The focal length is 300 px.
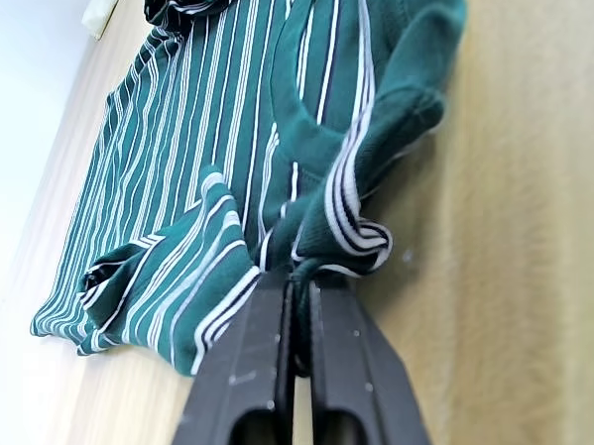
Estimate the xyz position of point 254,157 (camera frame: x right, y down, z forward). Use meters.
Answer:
(-0.021, -0.033, 0.153)

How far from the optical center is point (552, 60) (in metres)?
0.089

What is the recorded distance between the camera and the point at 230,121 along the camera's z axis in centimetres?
18.7

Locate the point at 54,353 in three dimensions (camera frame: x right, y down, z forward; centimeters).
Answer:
(-25.5, 13.7, 30.9)

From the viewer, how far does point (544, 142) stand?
8.5 centimetres

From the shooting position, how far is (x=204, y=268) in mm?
135

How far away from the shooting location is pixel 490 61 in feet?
0.332

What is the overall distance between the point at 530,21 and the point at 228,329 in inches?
5.05

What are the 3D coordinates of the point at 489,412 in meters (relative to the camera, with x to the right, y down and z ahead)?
(0.051, 0.050, 0.076)

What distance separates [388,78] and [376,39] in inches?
1.39

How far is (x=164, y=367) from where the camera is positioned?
6.97 inches

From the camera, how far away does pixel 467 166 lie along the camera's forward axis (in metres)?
0.097

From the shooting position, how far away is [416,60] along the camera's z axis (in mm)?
89

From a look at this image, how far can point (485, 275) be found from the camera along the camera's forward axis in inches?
3.37

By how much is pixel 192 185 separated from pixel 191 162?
0.023 meters

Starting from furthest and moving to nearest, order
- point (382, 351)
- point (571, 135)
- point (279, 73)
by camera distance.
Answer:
point (279, 73)
point (571, 135)
point (382, 351)

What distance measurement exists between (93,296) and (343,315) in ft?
0.604

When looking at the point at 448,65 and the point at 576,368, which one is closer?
the point at 576,368

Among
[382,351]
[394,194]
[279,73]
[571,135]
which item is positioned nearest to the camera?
[382,351]

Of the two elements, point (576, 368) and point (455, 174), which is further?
point (455, 174)

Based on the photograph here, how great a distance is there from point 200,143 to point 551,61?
0.185 m

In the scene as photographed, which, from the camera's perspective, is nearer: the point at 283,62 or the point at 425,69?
the point at 425,69

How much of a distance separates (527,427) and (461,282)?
38 mm
